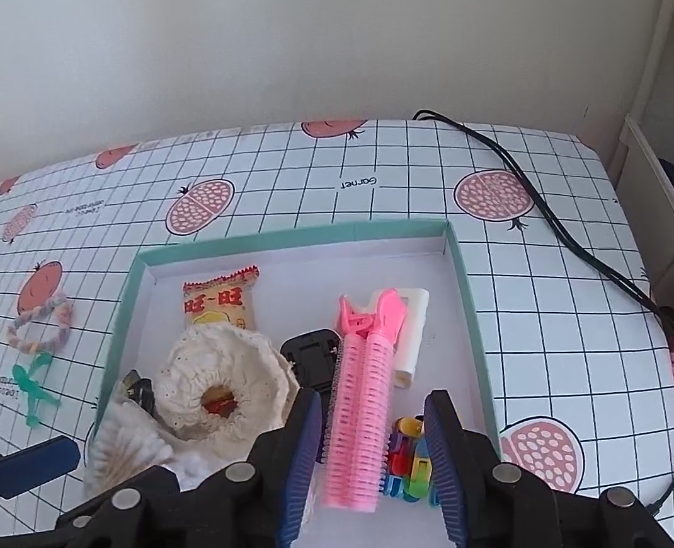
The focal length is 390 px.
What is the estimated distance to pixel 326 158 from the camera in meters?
0.33

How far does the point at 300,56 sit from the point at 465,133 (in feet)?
0.66

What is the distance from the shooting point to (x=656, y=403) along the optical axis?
0.17m

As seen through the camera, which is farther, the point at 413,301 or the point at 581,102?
the point at 581,102

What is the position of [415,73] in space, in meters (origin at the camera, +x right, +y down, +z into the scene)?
(0.081, -0.218, 0.375)

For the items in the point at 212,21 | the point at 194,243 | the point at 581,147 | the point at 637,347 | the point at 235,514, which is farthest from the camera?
the point at 212,21

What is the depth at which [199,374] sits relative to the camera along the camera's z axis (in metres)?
0.18

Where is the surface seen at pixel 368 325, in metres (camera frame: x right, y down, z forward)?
(0.014, 0.024, 0.179)

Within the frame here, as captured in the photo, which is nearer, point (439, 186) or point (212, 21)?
point (439, 186)

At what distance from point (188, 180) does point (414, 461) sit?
31.5 centimetres

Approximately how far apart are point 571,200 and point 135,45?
511 mm

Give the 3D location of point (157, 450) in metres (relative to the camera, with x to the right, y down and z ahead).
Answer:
(-0.083, 0.078, 0.151)

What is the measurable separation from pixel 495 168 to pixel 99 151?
1.813ft

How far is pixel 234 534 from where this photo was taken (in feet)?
0.19

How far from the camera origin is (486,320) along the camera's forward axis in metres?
0.22

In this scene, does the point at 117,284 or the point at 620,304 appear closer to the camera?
the point at 620,304

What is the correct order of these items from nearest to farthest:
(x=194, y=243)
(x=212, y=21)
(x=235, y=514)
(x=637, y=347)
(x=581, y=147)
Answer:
1. (x=235, y=514)
2. (x=637, y=347)
3. (x=194, y=243)
4. (x=581, y=147)
5. (x=212, y=21)

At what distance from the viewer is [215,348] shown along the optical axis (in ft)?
0.61

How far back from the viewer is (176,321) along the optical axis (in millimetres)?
250

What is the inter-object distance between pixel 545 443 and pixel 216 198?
0.31 meters

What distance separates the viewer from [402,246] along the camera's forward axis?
0.25 meters

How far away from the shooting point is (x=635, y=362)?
185mm

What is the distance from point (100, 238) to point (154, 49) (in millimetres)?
250
